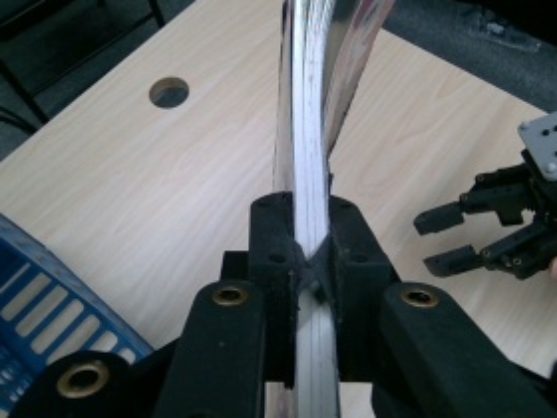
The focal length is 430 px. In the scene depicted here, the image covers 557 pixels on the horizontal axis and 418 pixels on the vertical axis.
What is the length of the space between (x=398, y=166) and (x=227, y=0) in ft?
1.111

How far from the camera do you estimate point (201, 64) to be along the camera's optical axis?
549 mm

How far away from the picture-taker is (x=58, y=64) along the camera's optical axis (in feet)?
4.594

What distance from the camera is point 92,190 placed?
0.470 m

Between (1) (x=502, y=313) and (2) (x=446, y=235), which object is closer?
(1) (x=502, y=313)

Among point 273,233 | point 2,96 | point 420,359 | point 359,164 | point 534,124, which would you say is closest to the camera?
point 420,359

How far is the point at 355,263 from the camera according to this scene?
80mm

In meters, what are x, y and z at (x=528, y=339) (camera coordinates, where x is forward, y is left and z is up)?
(0.402, -0.230, -0.120)

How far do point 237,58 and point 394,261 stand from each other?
320 mm

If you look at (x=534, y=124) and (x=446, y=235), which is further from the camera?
(x=446, y=235)

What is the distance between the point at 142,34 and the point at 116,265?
4.056ft

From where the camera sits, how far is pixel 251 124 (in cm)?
50.9

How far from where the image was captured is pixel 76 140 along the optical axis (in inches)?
19.66

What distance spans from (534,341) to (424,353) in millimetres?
415

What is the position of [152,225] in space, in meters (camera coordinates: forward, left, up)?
(0.451, 0.133, -0.018)

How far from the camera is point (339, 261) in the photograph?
83mm

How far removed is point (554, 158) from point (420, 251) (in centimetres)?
16.7

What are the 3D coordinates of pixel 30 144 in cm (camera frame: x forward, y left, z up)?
(49.9, 29.3, 7.6)

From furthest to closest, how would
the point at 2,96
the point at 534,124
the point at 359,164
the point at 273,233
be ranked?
the point at 2,96
the point at 359,164
the point at 534,124
the point at 273,233

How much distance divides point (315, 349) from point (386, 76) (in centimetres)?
51.4

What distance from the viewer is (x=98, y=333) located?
15.78 inches

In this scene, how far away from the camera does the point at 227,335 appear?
64 millimetres

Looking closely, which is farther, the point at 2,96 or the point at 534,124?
the point at 2,96
